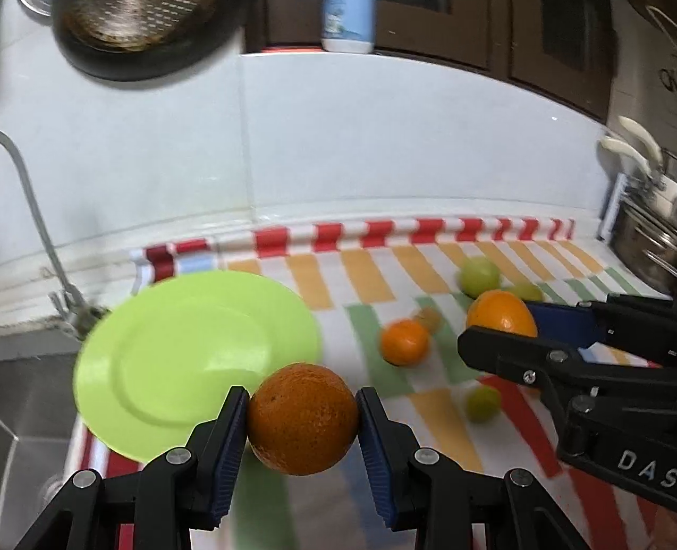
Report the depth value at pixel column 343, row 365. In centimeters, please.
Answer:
27 cm.
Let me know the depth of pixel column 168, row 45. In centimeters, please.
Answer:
Approximately 22 cm.
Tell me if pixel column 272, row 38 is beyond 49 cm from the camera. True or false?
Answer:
False
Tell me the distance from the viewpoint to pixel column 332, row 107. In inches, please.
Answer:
Estimated at 13 in.
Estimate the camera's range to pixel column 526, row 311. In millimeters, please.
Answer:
131 mm.
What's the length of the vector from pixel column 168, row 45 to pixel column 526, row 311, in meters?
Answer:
Straight line: 0.35 m.
